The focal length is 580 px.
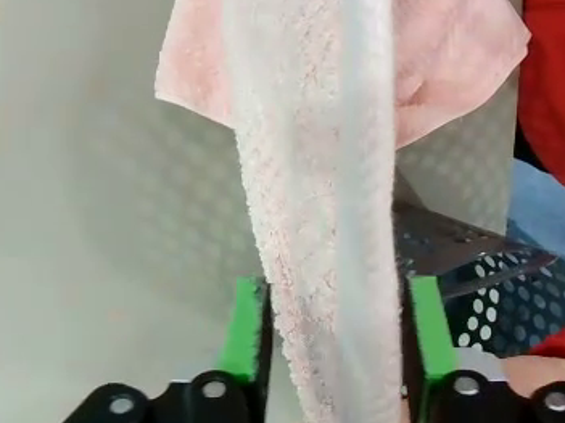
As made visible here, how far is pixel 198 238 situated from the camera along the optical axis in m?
0.520

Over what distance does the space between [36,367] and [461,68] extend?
0.503m

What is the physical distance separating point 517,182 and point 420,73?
4.311 feet

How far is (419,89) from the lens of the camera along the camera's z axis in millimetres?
524

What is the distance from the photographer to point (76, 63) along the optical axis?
44.8 centimetres

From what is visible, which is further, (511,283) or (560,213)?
(560,213)

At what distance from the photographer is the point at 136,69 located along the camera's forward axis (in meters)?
0.462

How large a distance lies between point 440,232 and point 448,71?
0.191 m

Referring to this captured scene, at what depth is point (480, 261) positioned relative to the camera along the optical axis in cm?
35.9

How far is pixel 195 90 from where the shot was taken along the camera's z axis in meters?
0.462

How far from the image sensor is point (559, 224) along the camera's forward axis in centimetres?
178.4

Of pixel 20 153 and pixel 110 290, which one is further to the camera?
pixel 110 290

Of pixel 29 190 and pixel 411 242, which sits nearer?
pixel 411 242

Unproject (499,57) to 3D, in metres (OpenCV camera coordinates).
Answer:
(0.217, -0.153, 0.540)

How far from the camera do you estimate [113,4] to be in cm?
44.1

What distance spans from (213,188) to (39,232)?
6.28 inches

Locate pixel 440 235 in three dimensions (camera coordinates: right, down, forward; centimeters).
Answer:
(11.4, 1.8, 41.3)
